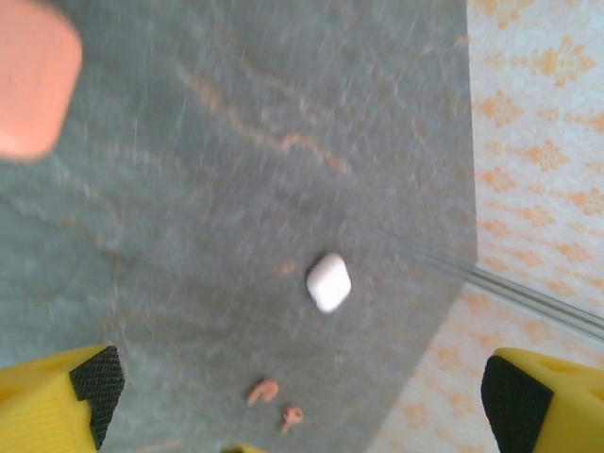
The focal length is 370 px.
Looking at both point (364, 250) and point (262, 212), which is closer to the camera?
point (262, 212)

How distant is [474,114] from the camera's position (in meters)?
0.511

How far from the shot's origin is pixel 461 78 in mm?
449

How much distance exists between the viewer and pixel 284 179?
0.941 feet

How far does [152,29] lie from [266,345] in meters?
0.270

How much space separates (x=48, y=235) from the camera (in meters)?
0.180

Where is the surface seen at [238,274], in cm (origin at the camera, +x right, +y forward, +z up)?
(-4.6, 28.6, -3.6)

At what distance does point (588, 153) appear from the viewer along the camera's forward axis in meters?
0.455

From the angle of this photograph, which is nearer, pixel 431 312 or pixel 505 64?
pixel 505 64

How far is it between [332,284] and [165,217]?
18.2 cm

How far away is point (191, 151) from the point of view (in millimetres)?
221

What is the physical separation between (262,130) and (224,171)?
1.57 inches

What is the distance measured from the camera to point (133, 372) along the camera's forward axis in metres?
0.246

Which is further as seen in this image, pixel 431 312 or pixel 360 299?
pixel 431 312

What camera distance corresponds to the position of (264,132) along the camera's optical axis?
10.10 inches

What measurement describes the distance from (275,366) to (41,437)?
320mm

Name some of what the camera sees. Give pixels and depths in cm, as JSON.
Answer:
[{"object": "white case", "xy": [328, 281], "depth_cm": 34.9}]

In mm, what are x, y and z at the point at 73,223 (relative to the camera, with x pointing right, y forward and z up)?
(-114, 187, 2)
